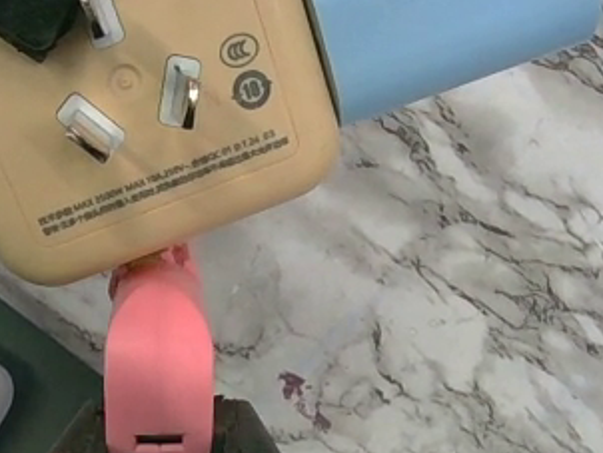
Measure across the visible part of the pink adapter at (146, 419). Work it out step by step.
Real size ≈ 1.6 cm
Endpoints: (106, 419), (212, 419)
Size in the image = 212 − 106 = 106 px
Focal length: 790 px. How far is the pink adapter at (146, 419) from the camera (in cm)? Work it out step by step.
Depth = focal length × real size ÷ size in the image = 790 × 1.6 ÷ 106 = 11.9 cm
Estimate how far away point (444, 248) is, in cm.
28.3
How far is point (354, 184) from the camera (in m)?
0.287
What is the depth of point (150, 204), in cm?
11.7
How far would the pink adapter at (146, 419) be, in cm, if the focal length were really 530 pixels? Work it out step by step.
Depth = focal length × real size ÷ size in the image = 530 × 1.6 ÷ 106 = 8.0 cm
